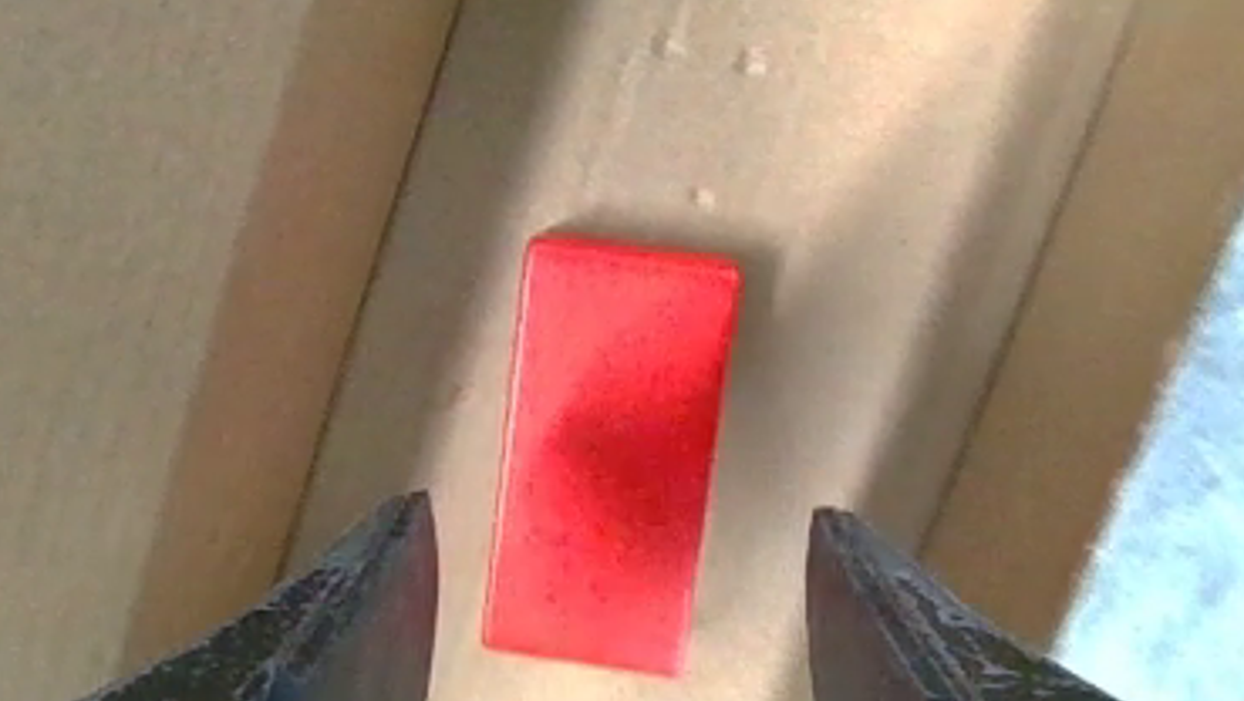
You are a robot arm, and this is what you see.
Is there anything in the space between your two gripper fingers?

Yes, there is.

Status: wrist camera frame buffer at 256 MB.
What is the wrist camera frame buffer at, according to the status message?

The wrist camera frame buffer is at 256 MB.

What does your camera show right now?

A red rectangular block lies on a brown cardboard-like surface between two dark gripper fingers, with a pale bluish-white area at the right edge.

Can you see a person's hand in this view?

No, there is no person's hand in view.

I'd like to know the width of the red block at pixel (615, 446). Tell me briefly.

In reality, the red block at pixel (615, 446) is 28 millimeters wide.

